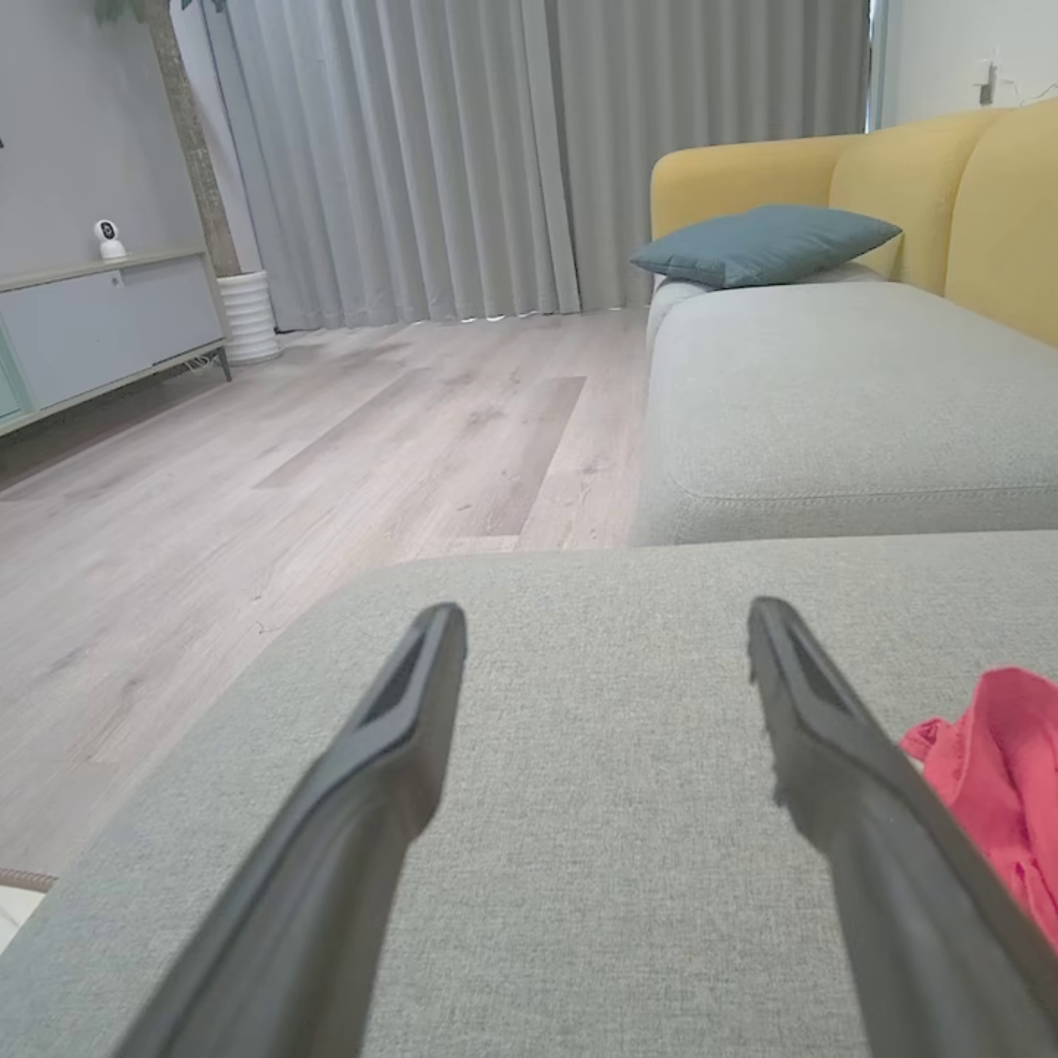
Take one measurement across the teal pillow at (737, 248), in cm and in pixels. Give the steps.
True size ≈ 64.2 cm
Opposite edges: (632, 262), (898, 228)
Size in pixels = √((898 - 632)² + (262 - 228)²) = 268 px
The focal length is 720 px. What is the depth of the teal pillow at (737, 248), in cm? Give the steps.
Depth = focal length · true size / size in pixels = 720 · 64.2 / 268 = 172.5 cm
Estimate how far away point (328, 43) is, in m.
3.204
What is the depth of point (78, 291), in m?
2.084
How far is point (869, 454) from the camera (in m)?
0.647
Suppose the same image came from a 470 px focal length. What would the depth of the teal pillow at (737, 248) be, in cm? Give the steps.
Depth = focal length · true size / size in pixels = 470 · 64.2 / 268 = 112.6 cm
